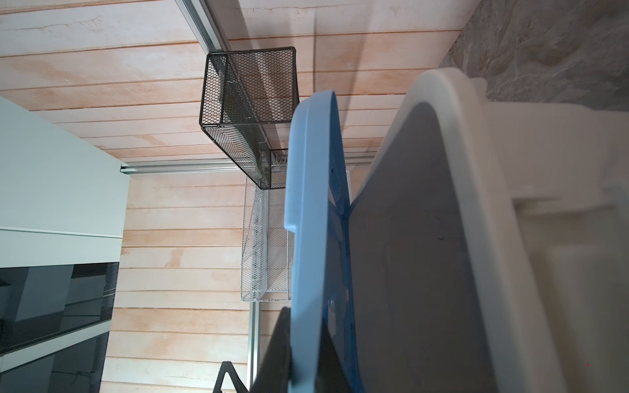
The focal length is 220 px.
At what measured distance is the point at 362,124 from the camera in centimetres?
58.2

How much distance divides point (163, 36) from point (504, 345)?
49.2cm

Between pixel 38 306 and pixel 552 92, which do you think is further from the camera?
pixel 38 306

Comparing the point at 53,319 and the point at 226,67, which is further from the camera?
the point at 53,319

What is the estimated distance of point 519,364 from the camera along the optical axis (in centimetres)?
5.8

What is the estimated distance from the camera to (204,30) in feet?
0.964

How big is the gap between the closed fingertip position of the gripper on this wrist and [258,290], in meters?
0.571

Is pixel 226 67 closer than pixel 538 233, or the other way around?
pixel 538 233

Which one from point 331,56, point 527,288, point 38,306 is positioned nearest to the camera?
point 527,288

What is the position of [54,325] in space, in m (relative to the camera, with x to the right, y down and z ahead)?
(-1.979, 1.011, 1.773)

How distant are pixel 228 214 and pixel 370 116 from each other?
21.12 inches

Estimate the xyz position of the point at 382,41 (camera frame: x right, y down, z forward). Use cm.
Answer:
(13.5, -22.9, 35.2)

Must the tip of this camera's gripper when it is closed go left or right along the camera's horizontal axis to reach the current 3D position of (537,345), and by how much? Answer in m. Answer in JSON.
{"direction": "right", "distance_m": 0.063}

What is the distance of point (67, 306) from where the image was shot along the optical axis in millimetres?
1862

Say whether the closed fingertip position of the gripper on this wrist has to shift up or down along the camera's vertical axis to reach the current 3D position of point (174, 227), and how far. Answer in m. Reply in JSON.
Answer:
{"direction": "down", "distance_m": 0.063}

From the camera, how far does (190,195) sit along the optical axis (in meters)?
0.790

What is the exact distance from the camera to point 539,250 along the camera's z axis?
6.7 cm

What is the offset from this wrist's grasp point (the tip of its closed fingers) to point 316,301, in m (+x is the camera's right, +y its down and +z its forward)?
(0.006, -0.018, -0.025)

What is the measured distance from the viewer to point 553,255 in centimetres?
6.6

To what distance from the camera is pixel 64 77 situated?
44.0 cm

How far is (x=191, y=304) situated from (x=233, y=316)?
5.71 inches

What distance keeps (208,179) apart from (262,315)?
1.537ft

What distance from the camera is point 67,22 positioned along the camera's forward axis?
1.100ft

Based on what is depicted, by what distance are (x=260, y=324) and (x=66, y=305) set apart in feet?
7.437

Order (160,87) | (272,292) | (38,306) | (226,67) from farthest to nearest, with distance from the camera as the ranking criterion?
(38,306) → (272,292) → (160,87) → (226,67)

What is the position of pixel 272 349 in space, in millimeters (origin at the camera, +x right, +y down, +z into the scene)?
(-8, 46, 69)

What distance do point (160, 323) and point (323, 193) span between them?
0.876m
